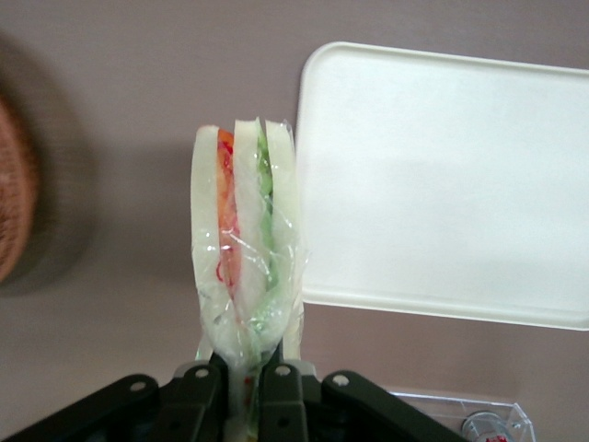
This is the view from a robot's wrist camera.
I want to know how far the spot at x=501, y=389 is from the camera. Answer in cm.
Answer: 44.8 cm.
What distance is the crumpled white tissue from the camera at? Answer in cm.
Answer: There isn't a crumpled white tissue in this view.
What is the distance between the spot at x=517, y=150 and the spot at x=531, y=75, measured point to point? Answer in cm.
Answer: 7.0 cm.
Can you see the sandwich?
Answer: Yes.
